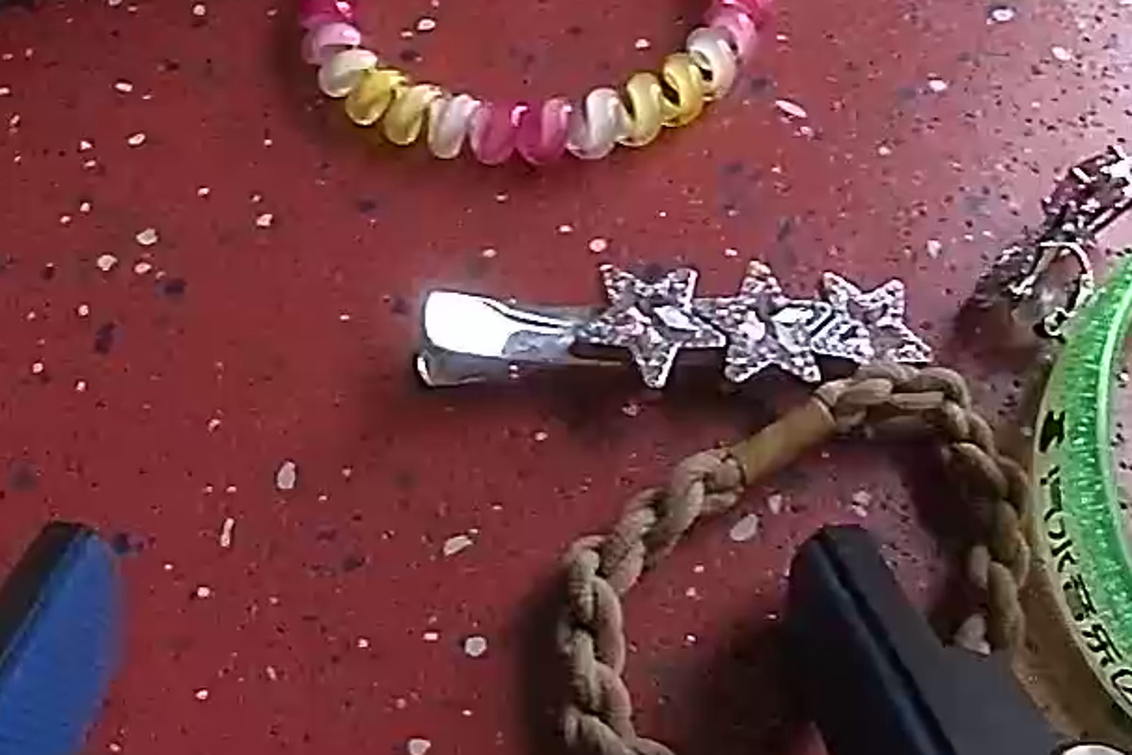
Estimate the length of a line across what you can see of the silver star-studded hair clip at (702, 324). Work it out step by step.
Real size ≈ 6.1 cm
Endpoints: (420, 329), (906, 322)
Size in the image = √((906 - 420)² + (329 - 322)²) = 486 px
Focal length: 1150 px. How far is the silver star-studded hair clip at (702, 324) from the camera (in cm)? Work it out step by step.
Depth = focal length · real size / size in the image = 1150 · 6.1 / 486 = 14.4 cm
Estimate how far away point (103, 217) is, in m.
0.161
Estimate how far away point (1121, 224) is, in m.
0.147
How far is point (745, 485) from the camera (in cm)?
12.7
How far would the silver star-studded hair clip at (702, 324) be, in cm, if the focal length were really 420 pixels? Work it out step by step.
Depth = focal length · real size / size in the image = 420 · 6.1 / 486 = 5.3 cm
